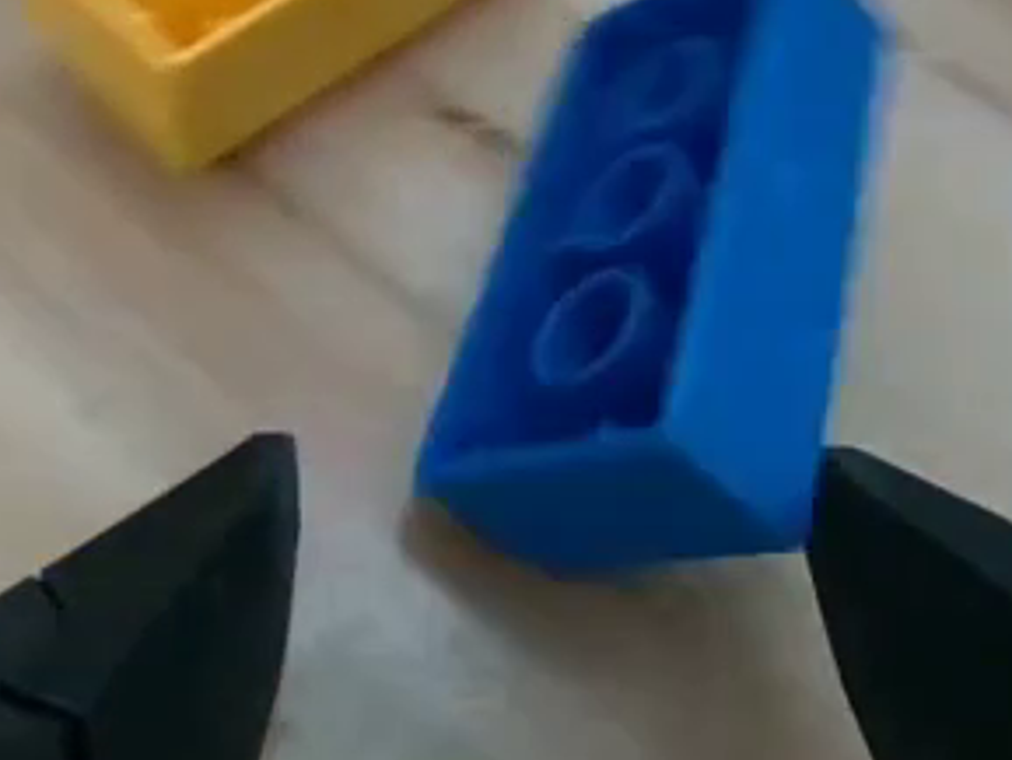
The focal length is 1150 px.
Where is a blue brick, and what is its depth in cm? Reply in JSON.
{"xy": [663, 306], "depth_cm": 10.0}
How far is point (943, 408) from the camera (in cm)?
13.4
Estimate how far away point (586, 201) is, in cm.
11.4
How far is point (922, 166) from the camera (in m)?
0.15
